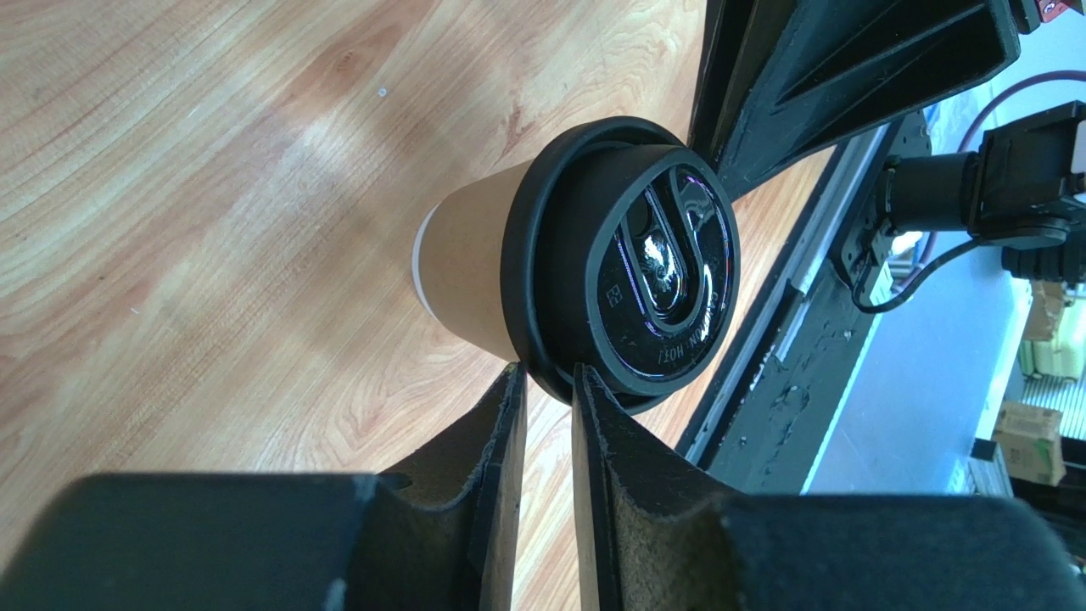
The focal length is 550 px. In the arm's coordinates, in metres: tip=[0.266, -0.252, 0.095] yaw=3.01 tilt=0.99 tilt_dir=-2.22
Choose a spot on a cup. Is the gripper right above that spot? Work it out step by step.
Cup: at (612, 255)
Spot straight below the gripper: (413, 345)
Gap right in the picture: about 0.009 m
Gap up in the picture: about 0.033 m
Picture right, in the arm's axes = (cos(yaw), sin(yaw)) = (cos(3.01), sin(3.01)) = (-0.991, 0.131)
Picture up, in the arm's axes = (-sin(yaw), cos(yaw)) = (-0.131, -0.991)
Move = gap right * picture right + gap up * picture up = 0.009 * (-0.991, 0.131) + 0.033 * (-0.131, -0.991) = (-0.013, -0.032) m
Goal = tip + move = (0.266, -0.252) + (-0.013, -0.032) = (0.253, -0.284) m
Distance to move = sqrt((-0.013)^2 + (-0.032)^2) = 0.035 m
Lined up (within 0.02 m)? 0.035 >= 0.02, so no
